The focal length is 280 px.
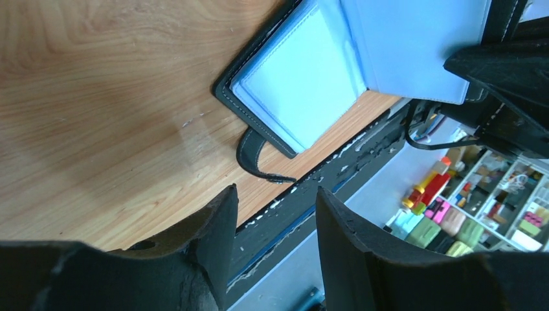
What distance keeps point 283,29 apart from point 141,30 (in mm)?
64

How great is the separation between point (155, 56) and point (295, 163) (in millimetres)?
148

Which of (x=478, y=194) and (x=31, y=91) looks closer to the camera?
(x=31, y=91)

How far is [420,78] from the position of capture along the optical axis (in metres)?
0.171

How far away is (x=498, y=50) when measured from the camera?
0.415 feet

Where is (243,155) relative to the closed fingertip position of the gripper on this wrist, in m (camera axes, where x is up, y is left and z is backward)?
(0.019, 0.021, -0.028)

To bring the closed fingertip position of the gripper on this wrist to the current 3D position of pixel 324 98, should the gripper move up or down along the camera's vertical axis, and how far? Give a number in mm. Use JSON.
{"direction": "up", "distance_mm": 56}

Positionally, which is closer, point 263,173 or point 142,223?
point 142,223

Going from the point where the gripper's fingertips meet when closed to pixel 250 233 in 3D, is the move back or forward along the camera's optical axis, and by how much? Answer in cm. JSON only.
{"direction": "forward", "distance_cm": 10.1}

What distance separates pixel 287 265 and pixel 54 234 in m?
0.291

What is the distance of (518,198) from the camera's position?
13.198ft

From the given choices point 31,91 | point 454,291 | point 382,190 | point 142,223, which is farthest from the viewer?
point 382,190

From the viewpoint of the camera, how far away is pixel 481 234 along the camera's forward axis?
3899 millimetres

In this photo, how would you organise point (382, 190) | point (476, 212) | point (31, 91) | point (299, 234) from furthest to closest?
1. point (476, 212)
2. point (382, 190)
3. point (299, 234)
4. point (31, 91)

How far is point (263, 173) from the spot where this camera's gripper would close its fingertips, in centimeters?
5.4

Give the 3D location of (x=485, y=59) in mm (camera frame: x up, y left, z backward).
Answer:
(46, -96, -129)

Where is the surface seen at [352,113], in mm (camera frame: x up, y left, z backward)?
(41, -67, -258)

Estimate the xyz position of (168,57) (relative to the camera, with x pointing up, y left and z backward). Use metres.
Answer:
(0.041, 0.045, -0.114)

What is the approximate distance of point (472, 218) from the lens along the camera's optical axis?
395.4 cm

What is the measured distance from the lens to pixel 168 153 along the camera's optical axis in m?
0.141

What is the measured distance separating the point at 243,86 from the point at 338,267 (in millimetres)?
92

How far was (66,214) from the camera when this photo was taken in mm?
121

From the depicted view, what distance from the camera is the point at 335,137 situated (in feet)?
0.858

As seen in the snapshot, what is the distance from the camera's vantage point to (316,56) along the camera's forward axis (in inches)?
6.14

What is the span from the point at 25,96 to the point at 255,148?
4.50 inches

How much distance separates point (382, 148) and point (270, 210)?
19.5cm

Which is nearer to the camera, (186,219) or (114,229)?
(186,219)
